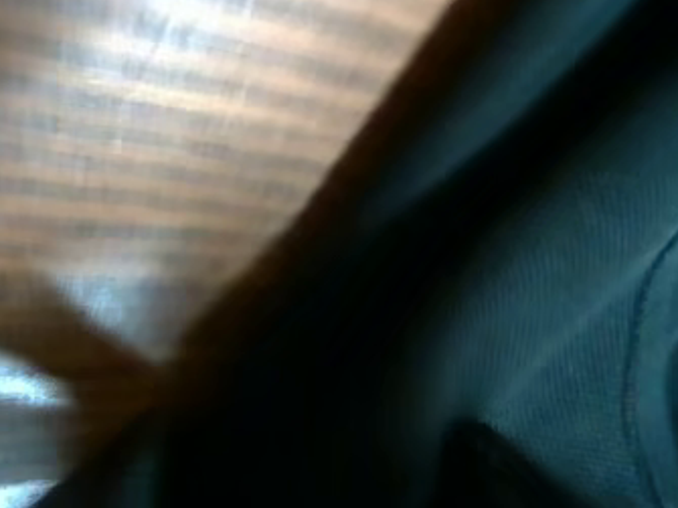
(1) How far does the point at column 69, row 27 lie from the point of view of this shot?
A) 6.6 centimetres B) 9.4 centimetres C) 4.6 centimetres
Solution: A
(2) What's the as-the-crow-flies distance from the point at column 458, row 39 to the point at column 482, row 247?
A) 1.9 centimetres B) 5.0 centimetres C) 8.2 centimetres D) 3.0 centimetres
Solution: D
(3) Estimate the true distance between the point at column 69, row 27 and the point at column 294, row 73.
A) 2.7 centimetres B) 1.3 centimetres
Solution: A
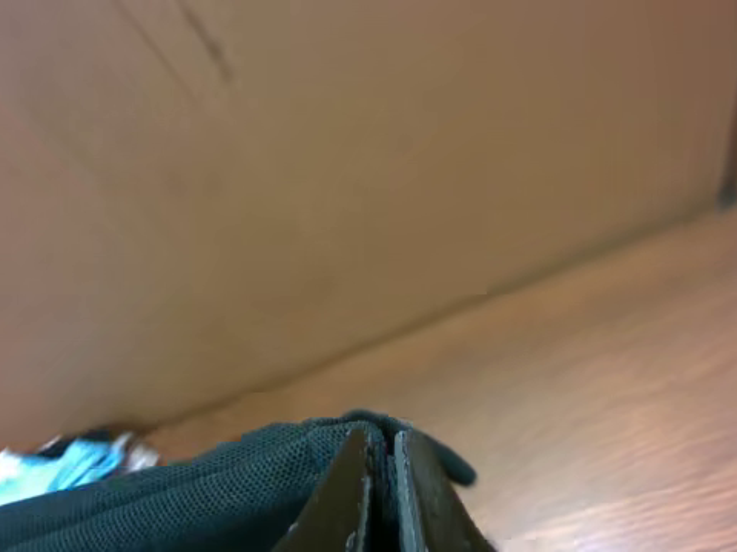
(4) How far does the point at column 89, row 109 lie from the point of view of this shot?
A) 25.5 centimetres B) 53.1 centimetres
Solution: B
(5) What's the as-the-crow-flies distance from the point at column 691, row 200 to the point at column 599, row 123?
A) 17.6 centimetres B) 11.3 centimetres C) 27.4 centimetres
Solution: C
(6) Estimate the true distance between the point at column 89, row 109 and the point at column 57, row 304.
A) 17.2 centimetres B) 31.7 centimetres
Solution: B
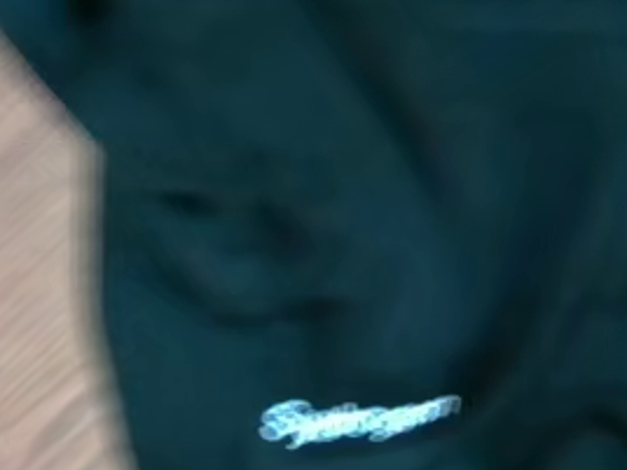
(7) How far does the point at column 169, row 195 lie from the point of view of this shot?
A) 58.7 centimetres B) 17.1 centimetres C) 38.9 centimetres D) 25.8 centimetres
Solution: D
(8) What's the as-the-crow-flies distance from the point at column 464, row 267 to the point at column 595, row 426?
A) 2.9 centimetres B) 6.2 centimetres C) 1.3 centimetres D) 13.6 centimetres
Solution: B
(9) Estimate the true distance between the point at column 478, row 199 and the point at column 83, row 66.
A) 25.8 centimetres B) 13.6 centimetres
Solution: B
